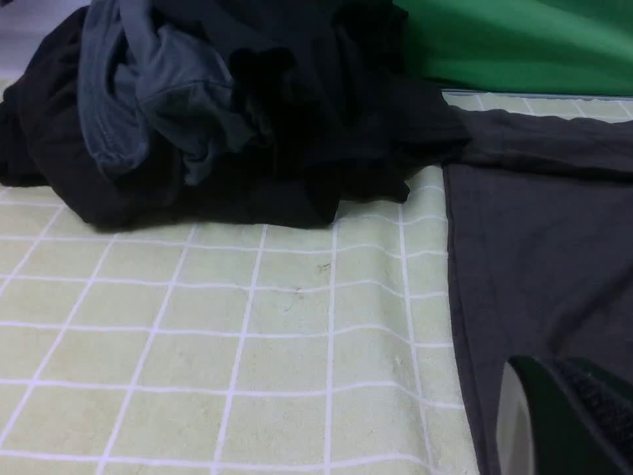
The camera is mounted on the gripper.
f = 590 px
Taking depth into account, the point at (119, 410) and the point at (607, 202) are 36 centimetres apart.
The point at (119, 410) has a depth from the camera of 28 centimetres.
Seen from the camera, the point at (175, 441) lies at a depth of 27 centimetres.
